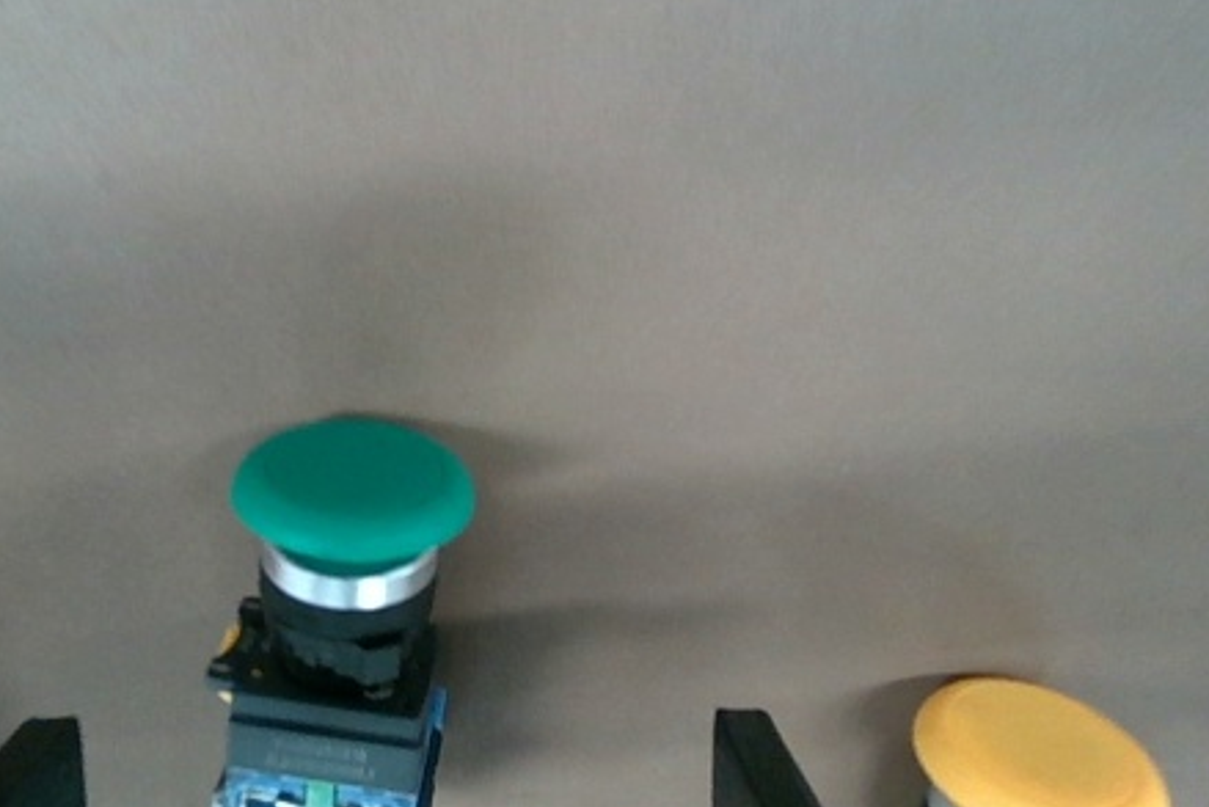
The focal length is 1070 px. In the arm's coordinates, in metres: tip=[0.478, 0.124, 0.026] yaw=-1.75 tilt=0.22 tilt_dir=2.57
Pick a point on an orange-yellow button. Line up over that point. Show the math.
Orange-yellow button: pixel (1036, 775)
Where the gripper would land: (413, 695)
Gap right in the image ≈ 0.101 m
Gap up in the image ≈ -0.013 m
Image right, in the arm's axes = (cos(yaw), sin(yaw)) = (cos(-1.75), sin(-1.75)) = (-0.178, -0.984)
Image up, in the arm's axes = (-sin(yaw), cos(yaw)) = (0.984, -0.178)
Move = gap right · image right + gap up · image up = 0.101 · (-0.178, -0.984) + (-0.013) · (0.984, -0.178) = (-0.031, -0.097) m
New position = tip + move = (0.478, 0.124) + (-0.031, -0.097) = (0.447, 0.027) m
Length of the move = √((-0.031)² + (-0.097)²) = 0.102 m
Already lined up (within 0.02 m)? 0.102 ≥ 0.02, so no
